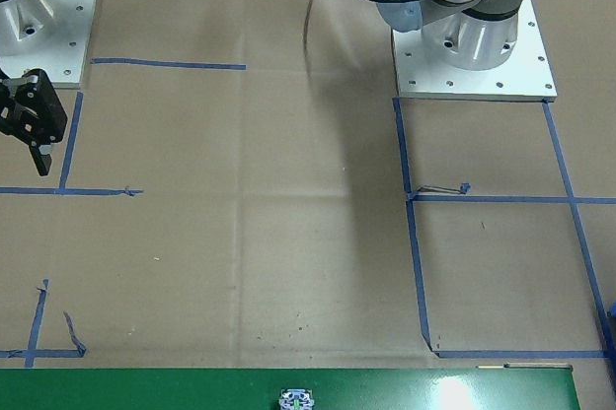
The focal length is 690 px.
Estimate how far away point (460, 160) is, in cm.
102.9
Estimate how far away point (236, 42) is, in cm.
111.8
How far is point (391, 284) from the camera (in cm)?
91.3
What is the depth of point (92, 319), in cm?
87.0
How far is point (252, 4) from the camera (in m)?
1.16
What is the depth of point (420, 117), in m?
1.06
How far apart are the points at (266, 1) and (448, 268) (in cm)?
55.9
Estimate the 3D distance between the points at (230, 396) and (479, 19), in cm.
67.6
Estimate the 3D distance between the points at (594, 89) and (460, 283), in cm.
44.7
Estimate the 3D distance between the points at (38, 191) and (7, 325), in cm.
20.2
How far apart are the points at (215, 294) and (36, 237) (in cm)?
25.9
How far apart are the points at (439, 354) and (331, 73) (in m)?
0.49
